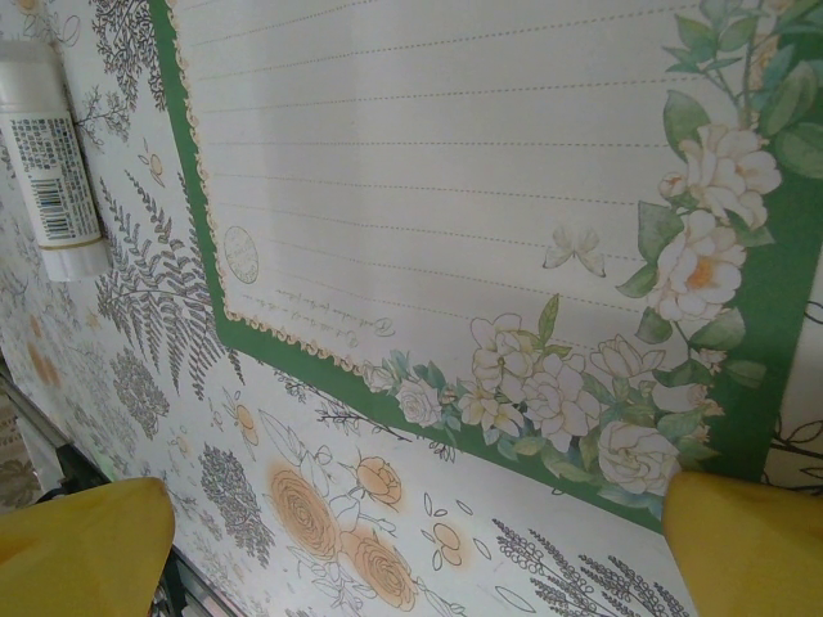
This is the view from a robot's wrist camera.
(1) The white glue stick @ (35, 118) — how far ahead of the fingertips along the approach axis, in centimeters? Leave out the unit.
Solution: 14.6
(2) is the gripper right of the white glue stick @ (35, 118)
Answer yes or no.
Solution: Yes
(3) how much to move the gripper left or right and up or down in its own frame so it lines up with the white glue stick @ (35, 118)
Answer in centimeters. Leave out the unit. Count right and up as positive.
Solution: [-15.3, 5.6]
